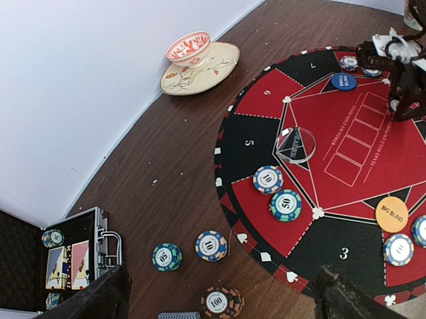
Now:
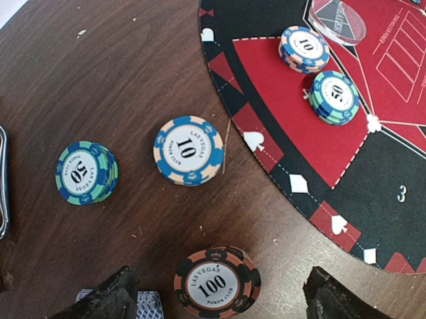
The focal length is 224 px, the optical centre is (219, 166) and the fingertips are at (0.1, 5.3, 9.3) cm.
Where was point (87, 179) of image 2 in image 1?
[167, 259]
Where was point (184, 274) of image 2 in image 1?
[205, 296]
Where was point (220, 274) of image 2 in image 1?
[219, 296]
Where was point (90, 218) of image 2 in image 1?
[169, 278]
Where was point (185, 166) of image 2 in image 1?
[208, 253]
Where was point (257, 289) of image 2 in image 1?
[237, 305]
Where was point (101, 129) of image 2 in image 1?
[173, 237]
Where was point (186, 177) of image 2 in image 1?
[209, 257]
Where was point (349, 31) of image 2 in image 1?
[302, 152]
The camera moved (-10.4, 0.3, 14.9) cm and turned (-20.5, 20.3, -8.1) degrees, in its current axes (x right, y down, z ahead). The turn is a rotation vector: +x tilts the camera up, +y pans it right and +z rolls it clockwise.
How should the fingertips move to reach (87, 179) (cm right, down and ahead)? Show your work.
In image 1: (167, 259)
Lens distortion: too large to triangulate
Depth by eye ≈ 12.0 cm
Right of the camera ≈ -8.0 cm
Down from the camera ≈ 0.8 cm
From the fingertips = (right, down, depth) − fingertips = (-8.0, 0.8, 12.0) − (0.1, 5.3, 9.3) = (-8.1, -4.5, 2.7) cm
Between the fingers? no
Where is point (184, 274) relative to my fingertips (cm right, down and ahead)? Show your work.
In image 1: (205, 296)
Lens distortion: too large to triangulate
Depth by eye ≈ 10.4 cm
Right of the camera ≈ -1.8 cm
Down from the camera ≈ 5.5 cm
From the fingertips = (right, down, depth) − fingertips = (-1.8, 5.5, 10.4) − (0.1, 5.3, 9.3) = (-1.9, 0.2, 1.1) cm
Between the fingers? maybe
